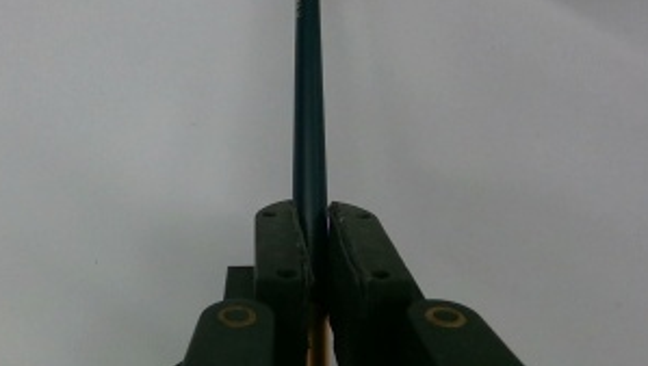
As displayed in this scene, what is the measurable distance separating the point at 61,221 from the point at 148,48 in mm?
62

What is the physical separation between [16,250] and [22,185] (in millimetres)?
21

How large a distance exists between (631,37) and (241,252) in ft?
0.444

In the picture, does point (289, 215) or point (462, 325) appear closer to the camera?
point (462, 325)

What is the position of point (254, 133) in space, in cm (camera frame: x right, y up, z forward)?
(-2.2, 1.5, 14.7)

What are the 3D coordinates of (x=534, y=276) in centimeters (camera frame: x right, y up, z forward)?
(6.2, -2.8, 14.6)

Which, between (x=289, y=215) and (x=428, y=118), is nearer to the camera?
(x=289, y=215)

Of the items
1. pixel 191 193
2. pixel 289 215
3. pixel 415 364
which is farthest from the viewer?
pixel 191 193

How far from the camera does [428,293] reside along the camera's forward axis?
5.67 inches

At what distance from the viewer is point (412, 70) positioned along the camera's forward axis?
152 millimetres

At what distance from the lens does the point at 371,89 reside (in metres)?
0.150

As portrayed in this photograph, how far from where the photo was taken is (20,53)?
146 millimetres

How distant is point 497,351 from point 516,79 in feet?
0.361

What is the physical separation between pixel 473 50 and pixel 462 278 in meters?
0.070

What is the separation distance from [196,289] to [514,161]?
104 millimetres

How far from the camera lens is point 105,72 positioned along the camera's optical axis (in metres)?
0.146

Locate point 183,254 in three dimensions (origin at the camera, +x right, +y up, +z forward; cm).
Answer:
(-4.4, -2.2, 14.1)

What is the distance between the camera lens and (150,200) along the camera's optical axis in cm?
14.2

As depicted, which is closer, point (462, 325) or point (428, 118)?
point (462, 325)

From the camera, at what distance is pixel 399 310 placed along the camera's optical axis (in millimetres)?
76

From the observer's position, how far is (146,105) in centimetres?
14.6

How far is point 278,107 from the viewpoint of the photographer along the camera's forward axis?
14.8 centimetres

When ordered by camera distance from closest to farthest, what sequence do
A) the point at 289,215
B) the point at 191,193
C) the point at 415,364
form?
the point at 415,364 → the point at 289,215 → the point at 191,193
